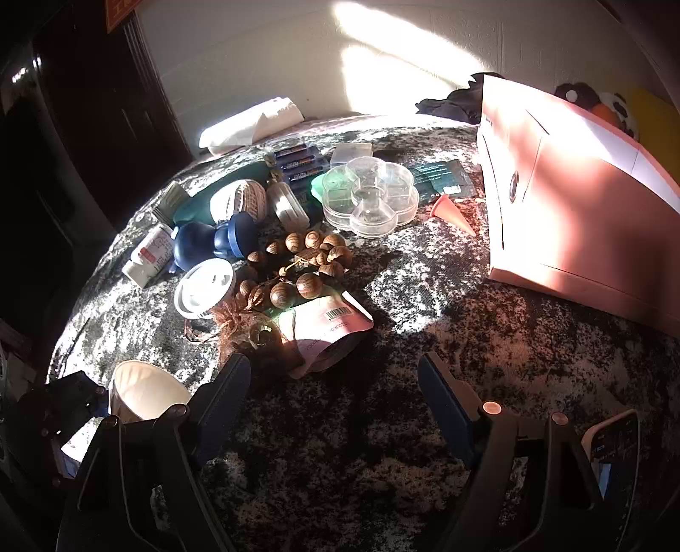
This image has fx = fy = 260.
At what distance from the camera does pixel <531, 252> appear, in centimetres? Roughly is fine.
Roughly 16 cm from the viewpoint.
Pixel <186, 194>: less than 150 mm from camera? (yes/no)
no
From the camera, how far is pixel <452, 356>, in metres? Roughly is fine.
I'd estimate 0.17 m.
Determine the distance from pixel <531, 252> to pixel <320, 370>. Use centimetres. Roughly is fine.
Somewhere around 18 cm.
